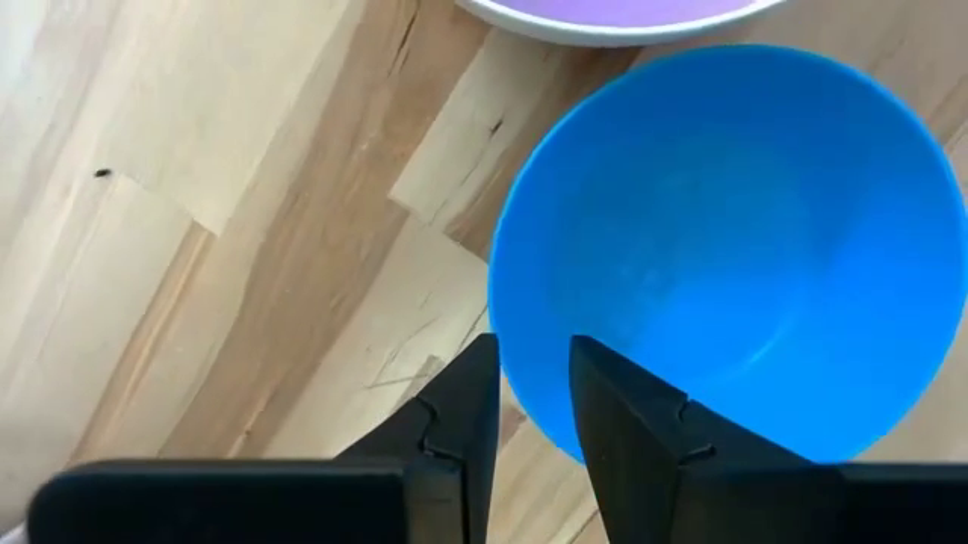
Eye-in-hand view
Query: Tell me whether the blue bowl at (726, 259) sits left of the fingers. Answer yes or no.
Result: no
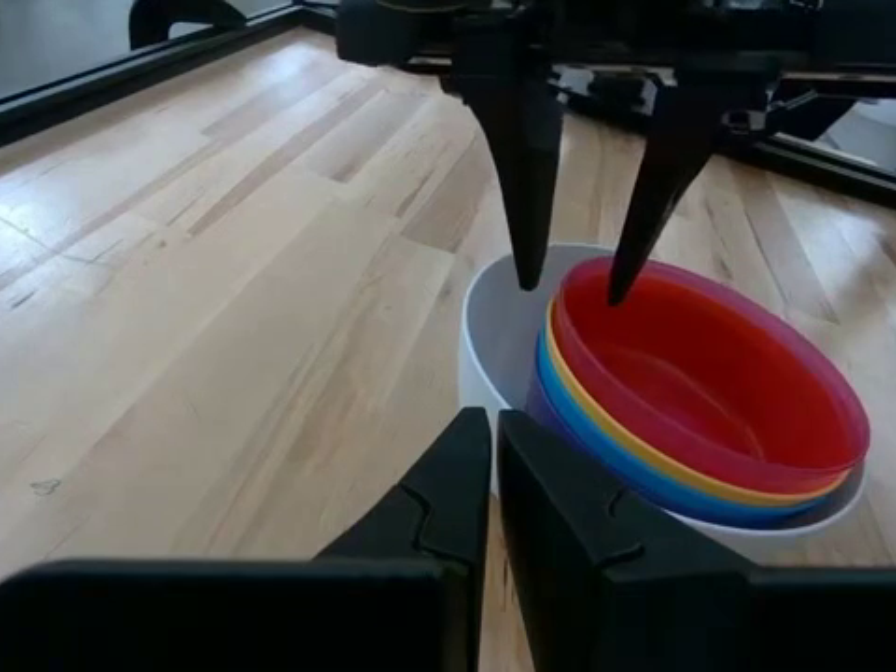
Query: Tell me whether the red bowl at (699, 364) sits left of the fingers. Answer yes or no.
Result: no
